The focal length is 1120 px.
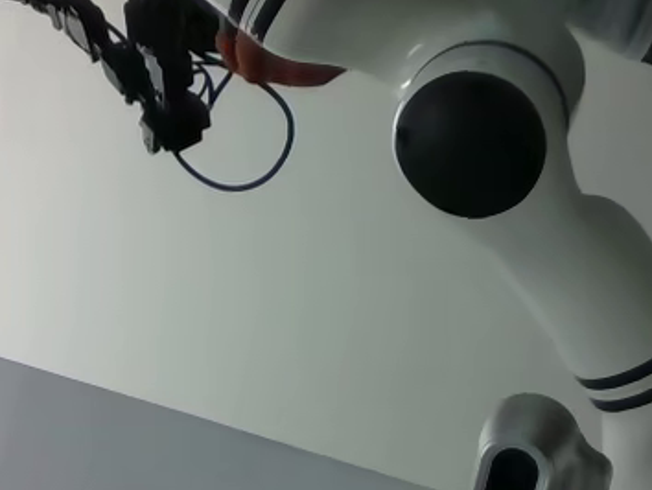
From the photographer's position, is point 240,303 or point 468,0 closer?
point 468,0

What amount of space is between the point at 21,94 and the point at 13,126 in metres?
0.051

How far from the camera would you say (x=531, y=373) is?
1.563 metres

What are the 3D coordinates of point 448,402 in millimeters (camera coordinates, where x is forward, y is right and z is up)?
(1582, 171, -221)

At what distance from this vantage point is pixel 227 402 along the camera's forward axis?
1.649 meters

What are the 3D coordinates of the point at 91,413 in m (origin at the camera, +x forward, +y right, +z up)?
(0.851, -0.181, -0.130)

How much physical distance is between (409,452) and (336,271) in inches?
10.91

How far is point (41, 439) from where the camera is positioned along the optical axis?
33.49 inches

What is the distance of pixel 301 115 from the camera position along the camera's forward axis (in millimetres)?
1644

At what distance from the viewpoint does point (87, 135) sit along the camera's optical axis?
1.756 metres

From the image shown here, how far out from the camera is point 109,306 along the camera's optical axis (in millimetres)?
1721

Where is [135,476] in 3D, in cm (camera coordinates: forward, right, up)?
(83.4, -14.4, -17.5)

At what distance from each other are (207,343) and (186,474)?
0.842 metres

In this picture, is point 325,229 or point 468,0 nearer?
point 468,0

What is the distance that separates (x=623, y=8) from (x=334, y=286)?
32.71 inches

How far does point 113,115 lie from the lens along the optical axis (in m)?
1.744

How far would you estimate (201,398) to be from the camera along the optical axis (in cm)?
166.0

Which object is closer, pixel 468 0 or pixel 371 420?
pixel 468 0

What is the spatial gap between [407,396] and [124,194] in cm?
53.8

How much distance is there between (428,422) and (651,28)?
0.825 meters

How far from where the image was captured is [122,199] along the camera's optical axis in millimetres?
1731
